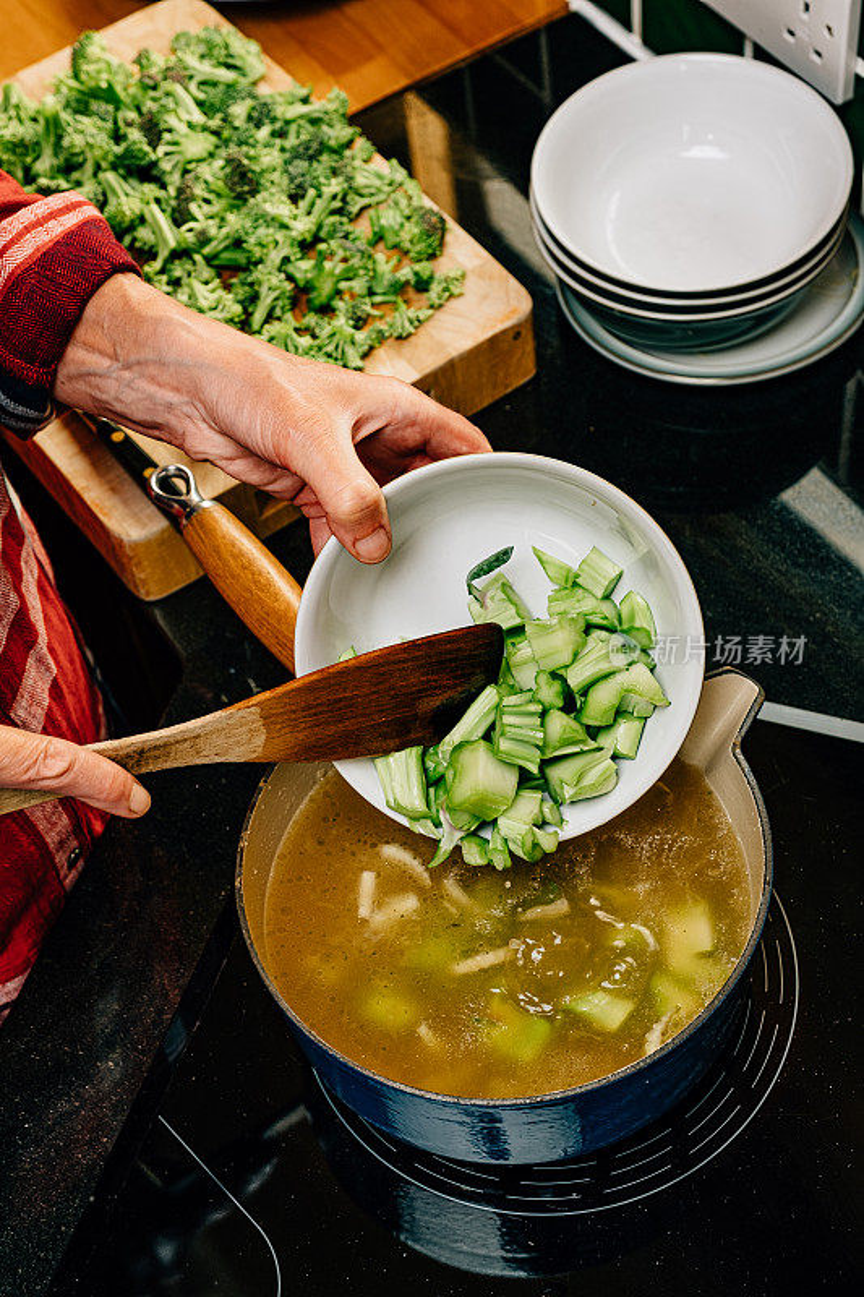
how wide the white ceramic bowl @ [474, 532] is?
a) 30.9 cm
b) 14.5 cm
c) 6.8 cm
b

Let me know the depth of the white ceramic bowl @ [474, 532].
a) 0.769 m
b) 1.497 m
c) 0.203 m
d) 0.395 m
a

